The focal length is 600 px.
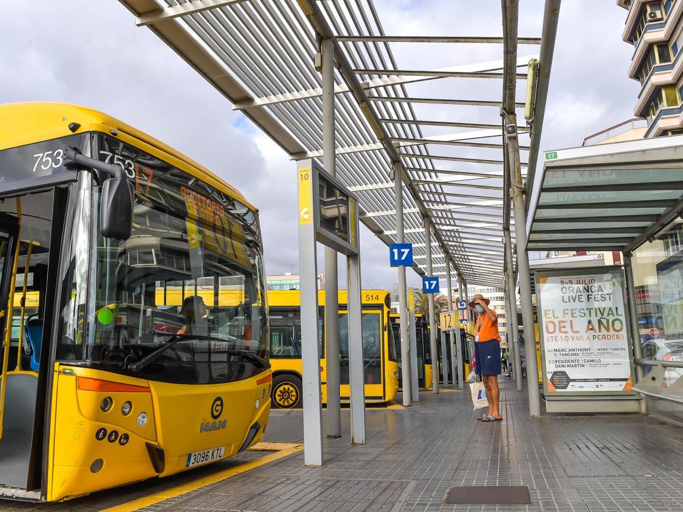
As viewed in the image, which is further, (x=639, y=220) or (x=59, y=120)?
(x=639, y=220)

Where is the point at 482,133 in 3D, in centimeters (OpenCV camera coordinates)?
(333, -289, 1420)

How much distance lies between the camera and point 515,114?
10.9 metres

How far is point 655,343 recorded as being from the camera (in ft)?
29.6

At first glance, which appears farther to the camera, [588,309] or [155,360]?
[588,309]

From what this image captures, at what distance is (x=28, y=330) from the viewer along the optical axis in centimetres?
563

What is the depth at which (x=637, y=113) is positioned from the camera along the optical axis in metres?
47.2

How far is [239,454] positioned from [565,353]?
569 centimetres

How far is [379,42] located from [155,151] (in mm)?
7167

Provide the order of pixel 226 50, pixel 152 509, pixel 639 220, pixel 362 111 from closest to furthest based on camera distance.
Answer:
1. pixel 152 509
2. pixel 639 220
3. pixel 226 50
4. pixel 362 111

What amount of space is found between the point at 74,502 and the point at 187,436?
1.00 m

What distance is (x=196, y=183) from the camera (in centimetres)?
555

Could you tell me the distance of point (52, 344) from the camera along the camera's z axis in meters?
4.27

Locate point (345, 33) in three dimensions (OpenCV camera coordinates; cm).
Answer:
(7, -376, 1017)

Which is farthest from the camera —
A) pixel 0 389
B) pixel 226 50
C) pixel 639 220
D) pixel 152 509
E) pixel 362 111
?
pixel 362 111

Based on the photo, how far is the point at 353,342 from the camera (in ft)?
24.2

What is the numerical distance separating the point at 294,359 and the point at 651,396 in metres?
7.63

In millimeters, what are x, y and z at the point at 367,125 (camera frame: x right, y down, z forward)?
(606, -3043, 13955)

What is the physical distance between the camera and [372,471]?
564cm

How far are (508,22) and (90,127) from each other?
5.85 meters

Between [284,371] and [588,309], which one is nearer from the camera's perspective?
[588,309]

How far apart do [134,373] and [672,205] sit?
6903 millimetres

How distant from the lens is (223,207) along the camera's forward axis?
233 inches
